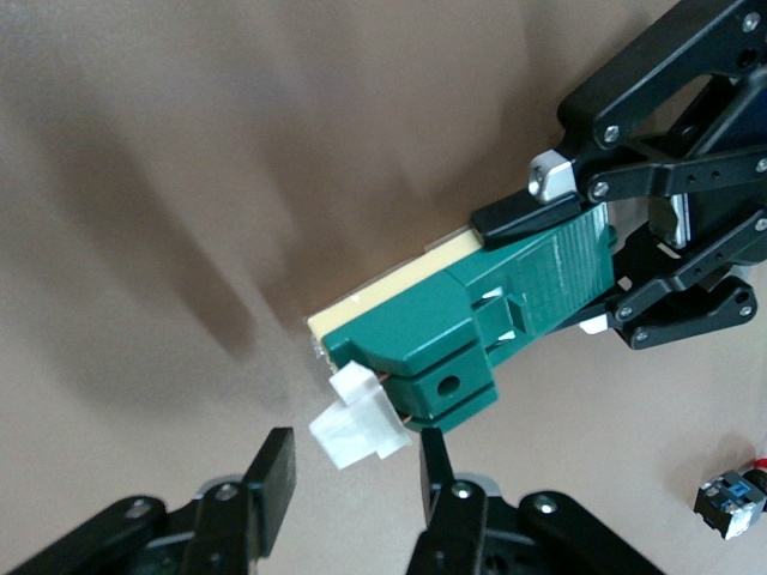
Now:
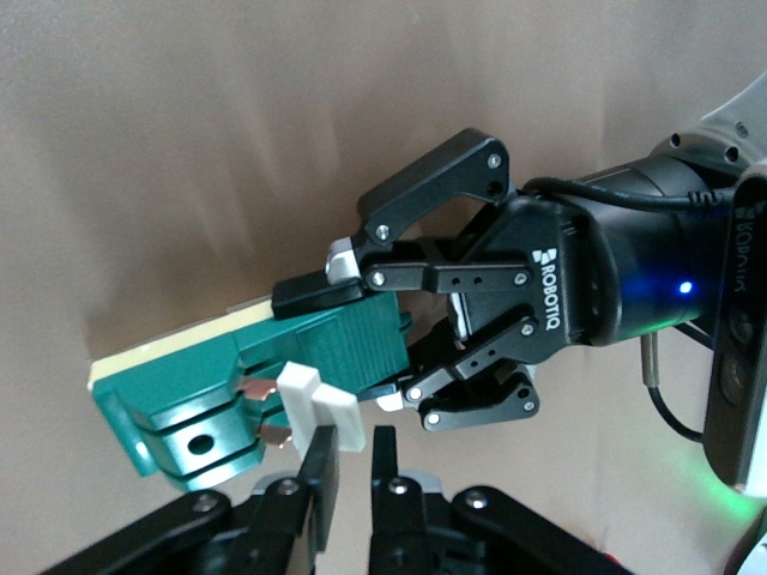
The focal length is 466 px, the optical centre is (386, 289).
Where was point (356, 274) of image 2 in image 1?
[572, 189]
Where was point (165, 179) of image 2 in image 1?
[363, 111]
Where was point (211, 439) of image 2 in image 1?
[457, 379]
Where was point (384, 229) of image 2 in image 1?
[612, 130]
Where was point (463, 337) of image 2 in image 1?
[680, 243]
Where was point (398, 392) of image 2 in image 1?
[605, 312]
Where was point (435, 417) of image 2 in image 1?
[644, 334]
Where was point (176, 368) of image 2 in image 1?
[406, 312]
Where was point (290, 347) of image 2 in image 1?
[510, 277]
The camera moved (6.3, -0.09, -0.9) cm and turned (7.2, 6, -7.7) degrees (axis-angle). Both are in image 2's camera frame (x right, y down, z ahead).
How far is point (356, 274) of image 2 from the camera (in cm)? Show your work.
In image 1: (572, 189)
Lens distortion: small
Corrected for the turn = (572, 189) rotated by (-7.2, -6, 7.7) degrees = (522, 272)
Disparity in x = 522 - 356 = 166 px
Pixels from centre = 522 - 386 = 136 px
Depth = (focal length * move right - pixels from centre * move ahead) / disparity = (466 * 6.3 - 136 * (-0.9)) / 166 = (2935.8 - (-122.4)) / 166 = 3058.2 / 166 = 18.4 cm
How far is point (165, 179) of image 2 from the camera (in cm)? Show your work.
In image 1: (363, 111)
Lens distortion: small
Corrected for the turn = (363, 111) rotated by (-7.2, -6, 7.7) degrees = (335, 169)
Disparity in x = 335 - 165 = 170 px
Pixels from centre = 335 - 386 = -51 px
Depth = (focal length * move right - pixels from centre * move ahead) / disparity = (466 * 6.3 - (-51) * (-0.9)) / 170 = (2935.8 - 45.9) / 170 = 2889.9 / 170 = 17.0 cm
